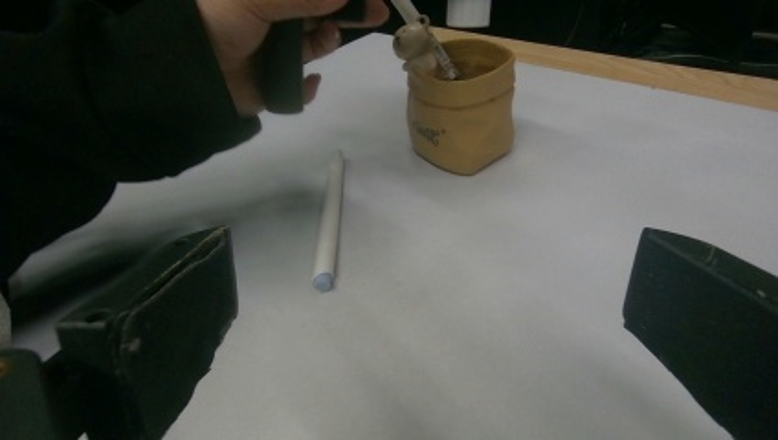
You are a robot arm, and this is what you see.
the slim white stick near (333, 197) distance from viewpoint: 29.9 cm.
the small tan paper-like pouch distance from viewpoint: 26.6 cm.
the small tan paper-like pouch span across: 7.4 cm.
